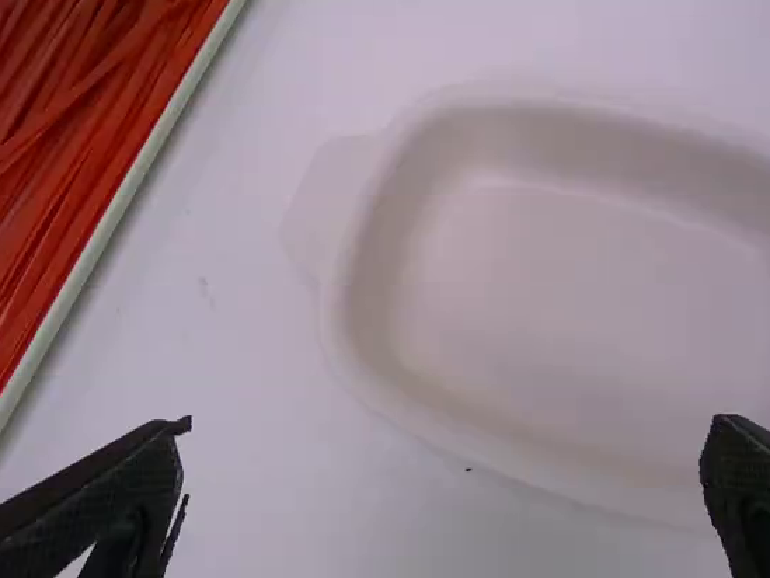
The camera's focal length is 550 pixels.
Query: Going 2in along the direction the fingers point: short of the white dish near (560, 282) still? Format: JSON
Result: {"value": true}
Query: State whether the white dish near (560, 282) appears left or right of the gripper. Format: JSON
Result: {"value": "right"}
